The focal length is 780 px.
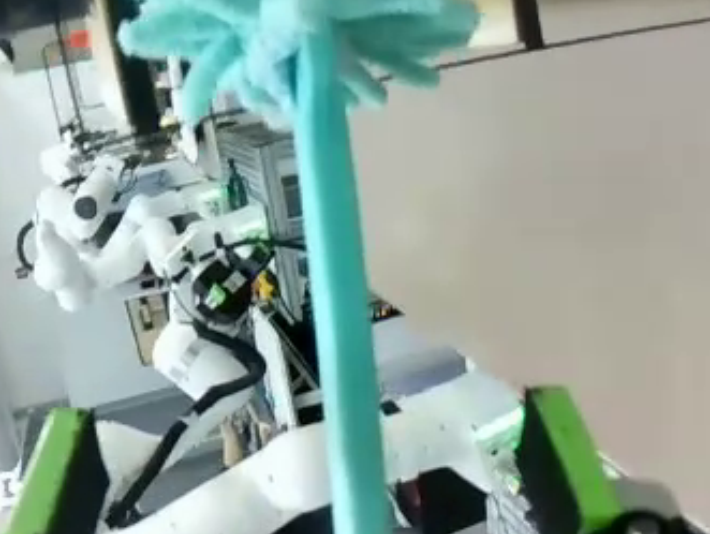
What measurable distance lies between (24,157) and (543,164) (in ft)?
19.592

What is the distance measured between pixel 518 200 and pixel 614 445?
9.46 inches

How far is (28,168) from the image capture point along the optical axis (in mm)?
5862

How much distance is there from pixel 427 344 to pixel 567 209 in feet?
6.795

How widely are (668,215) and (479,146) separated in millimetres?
269

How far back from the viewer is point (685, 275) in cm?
50.8

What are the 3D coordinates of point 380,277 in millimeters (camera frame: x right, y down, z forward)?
(39, 16, 1144)

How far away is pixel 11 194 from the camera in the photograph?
19.210 ft

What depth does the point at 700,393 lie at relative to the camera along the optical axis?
518 mm

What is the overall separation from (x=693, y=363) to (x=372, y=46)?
46.5cm

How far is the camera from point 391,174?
39.29 inches

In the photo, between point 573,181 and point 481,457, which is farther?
point 481,457

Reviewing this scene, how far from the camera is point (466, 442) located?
1.053m

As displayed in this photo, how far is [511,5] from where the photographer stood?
338 millimetres

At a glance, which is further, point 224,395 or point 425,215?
point 224,395

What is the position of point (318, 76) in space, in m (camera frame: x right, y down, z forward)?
(-0.006, -0.034, 0.135)

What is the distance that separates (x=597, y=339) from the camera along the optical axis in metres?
0.634

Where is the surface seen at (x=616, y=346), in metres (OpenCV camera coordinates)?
(0.217, 0.067, 0.611)

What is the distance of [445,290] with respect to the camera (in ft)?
3.026

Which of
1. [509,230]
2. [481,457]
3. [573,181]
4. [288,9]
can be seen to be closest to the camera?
[288,9]

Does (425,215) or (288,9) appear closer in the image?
(288,9)

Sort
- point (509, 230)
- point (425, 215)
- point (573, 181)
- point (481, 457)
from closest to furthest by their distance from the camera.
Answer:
point (573, 181), point (509, 230), point (425, 215), point (481, 457)

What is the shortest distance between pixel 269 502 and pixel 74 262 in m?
1.440
